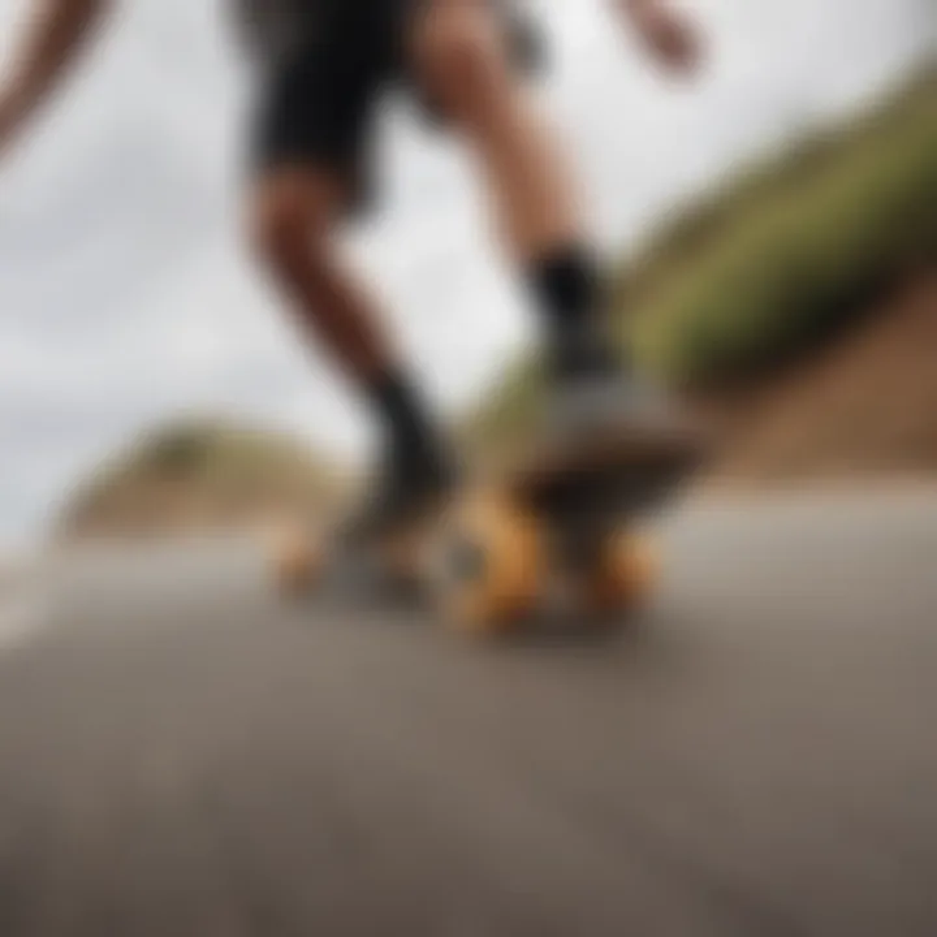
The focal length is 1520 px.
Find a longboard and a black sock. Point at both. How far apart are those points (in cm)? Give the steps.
Longboard: at (518, 540), depth ≈ 132.0 cm
Black sock: at (573, 311), depth ≈ 124.5 cm
Gap across the image ≈ 19.6 cm
Depth gap = 132.0 - 124.5 = 7.5 cm
Straight-line distance = √(gap across the image² + depth gap²) = √(19.6² + 7.5²) = 21.0 cm
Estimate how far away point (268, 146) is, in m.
1.33
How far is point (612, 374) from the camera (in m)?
1.23
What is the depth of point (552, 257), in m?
1.24
